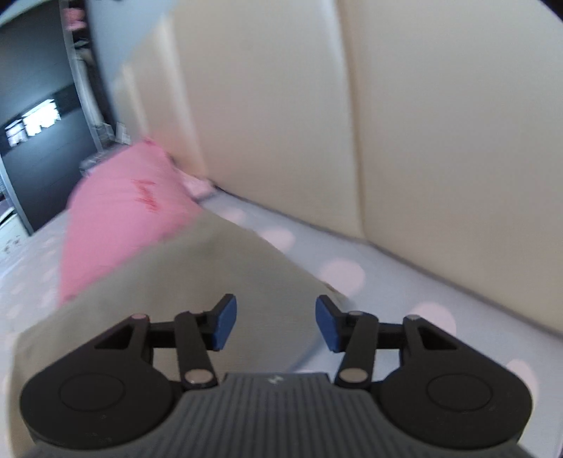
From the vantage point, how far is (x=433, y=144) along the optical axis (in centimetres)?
24.0

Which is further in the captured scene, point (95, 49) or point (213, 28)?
point (95, 49)

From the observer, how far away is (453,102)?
0.638 ft

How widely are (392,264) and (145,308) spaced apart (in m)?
0.355

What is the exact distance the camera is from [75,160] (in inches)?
64.98

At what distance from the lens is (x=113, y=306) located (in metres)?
0.301

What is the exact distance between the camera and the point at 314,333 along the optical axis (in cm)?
26.2

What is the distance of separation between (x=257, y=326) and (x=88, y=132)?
7.525 feet

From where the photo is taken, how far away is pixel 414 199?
30.0 centimetres

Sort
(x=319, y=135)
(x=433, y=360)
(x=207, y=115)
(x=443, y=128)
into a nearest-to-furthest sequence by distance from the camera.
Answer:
(x=433, y=360) → (x=443, y=128) → (x=319, y=135) → (x=207, y=115)

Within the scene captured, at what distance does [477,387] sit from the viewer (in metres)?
0.044

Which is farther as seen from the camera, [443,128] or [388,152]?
[388,152]

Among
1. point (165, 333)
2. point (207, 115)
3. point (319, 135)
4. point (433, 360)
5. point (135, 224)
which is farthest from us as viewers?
point (207, 115)

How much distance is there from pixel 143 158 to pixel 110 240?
14.37 inches

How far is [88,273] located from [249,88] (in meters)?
0.450

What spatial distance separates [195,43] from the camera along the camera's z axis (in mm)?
411

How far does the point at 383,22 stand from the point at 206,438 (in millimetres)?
331

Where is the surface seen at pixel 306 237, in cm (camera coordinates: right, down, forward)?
(5.4, -0.2, 47.9)

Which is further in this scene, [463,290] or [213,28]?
[213,28]

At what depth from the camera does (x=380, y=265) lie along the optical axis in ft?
1.252

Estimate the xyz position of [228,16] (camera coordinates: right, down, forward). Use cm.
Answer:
(-7.9, -36.5, 31.4)

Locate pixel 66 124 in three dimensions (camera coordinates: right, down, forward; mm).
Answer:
(-1717, -932, 1489)

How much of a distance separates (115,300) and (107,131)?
2.177 metres
